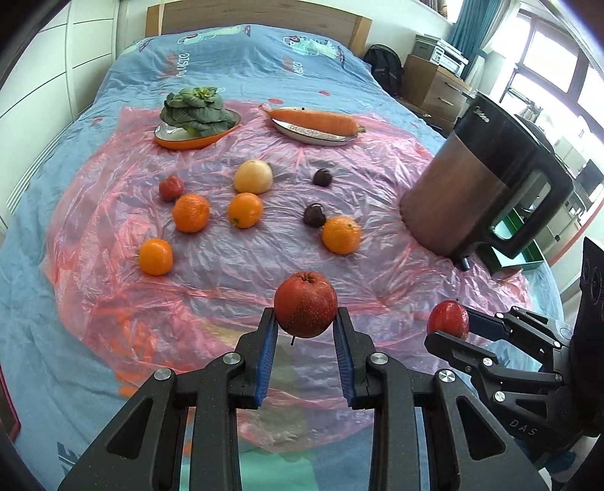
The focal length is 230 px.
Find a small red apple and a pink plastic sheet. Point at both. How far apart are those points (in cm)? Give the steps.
Small red apple: at (305, 299), depth ≈ 10.2 cm
Pink plastic sheet: at (179, 319), depth ≈ 18.0 cm
Difference in the image plane ≈ 11.8 cm
Depth difference = 18.0 - 10.2 = 7.8 cm
Straight-line distance = √(difference in the image plane² + depth difference²) = √(11.8² + 7.8²) = 14.1 cm
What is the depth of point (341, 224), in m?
0.253
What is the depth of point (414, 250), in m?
0.292
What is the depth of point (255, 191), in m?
0.293
